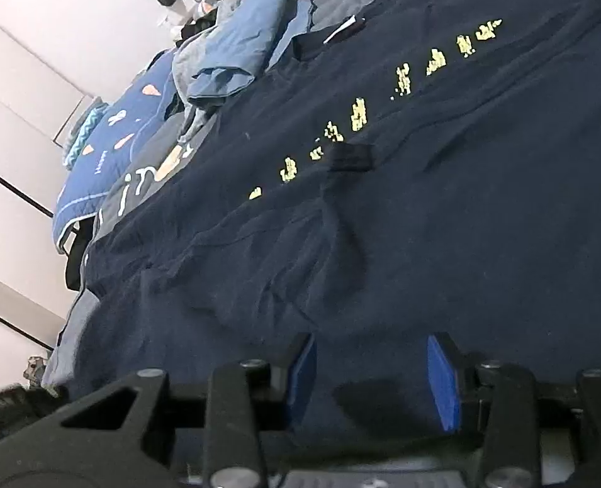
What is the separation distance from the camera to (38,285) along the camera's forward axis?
1.823 meters

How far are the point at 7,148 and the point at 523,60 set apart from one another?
2.250 m

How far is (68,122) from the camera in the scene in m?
2.183

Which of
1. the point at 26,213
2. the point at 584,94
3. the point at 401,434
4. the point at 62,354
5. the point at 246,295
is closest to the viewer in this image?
the point at 401,434

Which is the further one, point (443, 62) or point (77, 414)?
point (443, 62)

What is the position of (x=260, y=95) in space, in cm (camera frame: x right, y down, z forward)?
(-4.6, -15.9, 48.8)

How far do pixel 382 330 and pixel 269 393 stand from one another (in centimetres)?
12.3

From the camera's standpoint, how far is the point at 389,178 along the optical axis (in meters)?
0.265

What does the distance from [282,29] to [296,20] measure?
0.022 metres

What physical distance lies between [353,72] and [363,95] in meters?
0.055

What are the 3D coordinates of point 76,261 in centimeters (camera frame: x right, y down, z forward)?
(-57.7, 4.7, 110.5)

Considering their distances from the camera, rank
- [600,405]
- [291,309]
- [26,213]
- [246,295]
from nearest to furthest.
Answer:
[600,405], [291,309], [246,295], [26,213]

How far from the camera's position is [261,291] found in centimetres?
30.2

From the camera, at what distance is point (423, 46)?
0.304 m

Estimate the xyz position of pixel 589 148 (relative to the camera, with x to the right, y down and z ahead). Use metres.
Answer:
(0.121, -0.041, 0.168)

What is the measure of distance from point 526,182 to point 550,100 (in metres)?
0.049

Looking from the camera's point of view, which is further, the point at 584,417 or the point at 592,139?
the point at 592,139

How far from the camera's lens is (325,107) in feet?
1.153

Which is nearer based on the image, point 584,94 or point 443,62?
point 584,94

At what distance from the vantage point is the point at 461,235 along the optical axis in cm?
20.3

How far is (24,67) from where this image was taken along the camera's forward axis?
2053 mm

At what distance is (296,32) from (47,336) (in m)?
2.021

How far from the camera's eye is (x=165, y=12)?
1.894 m
